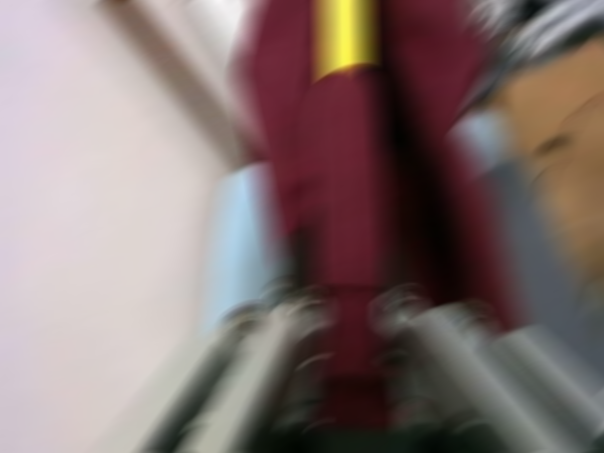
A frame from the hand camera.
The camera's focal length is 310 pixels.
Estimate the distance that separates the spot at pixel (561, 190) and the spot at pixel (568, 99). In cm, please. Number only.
30.5
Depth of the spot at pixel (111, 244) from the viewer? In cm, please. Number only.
54.6
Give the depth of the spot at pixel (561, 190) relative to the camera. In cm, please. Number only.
106.8
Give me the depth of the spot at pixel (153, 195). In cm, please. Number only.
67.5
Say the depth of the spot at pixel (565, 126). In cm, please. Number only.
113.1
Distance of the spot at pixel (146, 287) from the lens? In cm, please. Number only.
59.3
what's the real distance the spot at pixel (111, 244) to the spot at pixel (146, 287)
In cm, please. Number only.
9.1
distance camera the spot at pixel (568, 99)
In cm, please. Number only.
116.0
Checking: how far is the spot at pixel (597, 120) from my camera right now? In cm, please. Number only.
108.9
